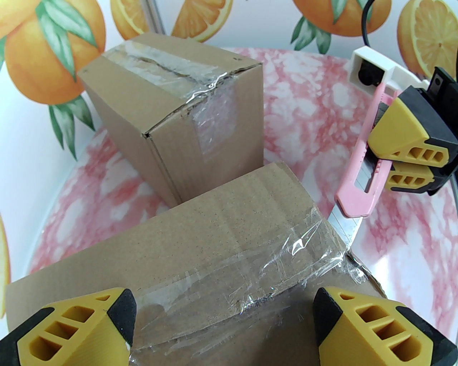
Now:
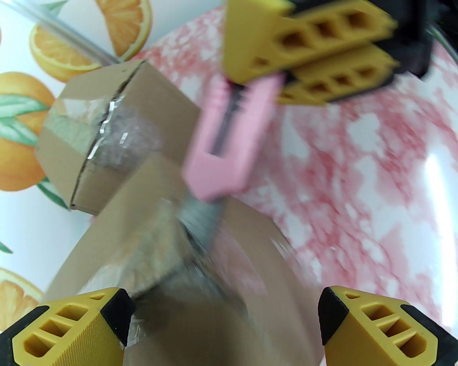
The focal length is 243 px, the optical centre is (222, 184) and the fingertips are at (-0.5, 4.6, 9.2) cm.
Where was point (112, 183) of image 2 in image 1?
[186, 138]
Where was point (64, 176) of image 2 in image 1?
[139, 106]
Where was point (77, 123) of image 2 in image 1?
[171, 72]
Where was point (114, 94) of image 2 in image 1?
[232, 72]
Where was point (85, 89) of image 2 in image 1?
[178, 50]
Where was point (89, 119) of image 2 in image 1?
[198, 76]
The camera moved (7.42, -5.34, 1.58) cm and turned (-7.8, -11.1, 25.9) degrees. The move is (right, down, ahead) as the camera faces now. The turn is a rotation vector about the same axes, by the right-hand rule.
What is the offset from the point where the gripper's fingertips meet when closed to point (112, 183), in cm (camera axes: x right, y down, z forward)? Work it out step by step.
Same point in image 1: (186, 138)
Lens distortion: too large to triangulate
Estimated depth ≈ 17.4 cm
Right of the camera ≈ -8.6 cm
Down from the camera ≈ -0.1 cm
From the fingertips = (right, down, depth) - fingertips = (-8.6, -0.1, 17.4) - (-0.5, 4.6, 9.2) = (-8.1, -4.7, 8.2) cm
Between the fingers? no
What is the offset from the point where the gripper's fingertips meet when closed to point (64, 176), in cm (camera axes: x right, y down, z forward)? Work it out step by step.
Same point in image 1: (139, 106)
Lens distortion: too large to triangulate
Estimated depth ≈ 17.1 cm
Right of the camera ≈ -13.4 cm
Down from the camera ≈ -0.7 cm
From the fingertips = (right, down, depth) - fingertips = (-13.4, -0.7, 17.1) - (-0.5, 4.6, 9.2) = (-12.9, -5.3, 7.9) cm
Between the fingers? no
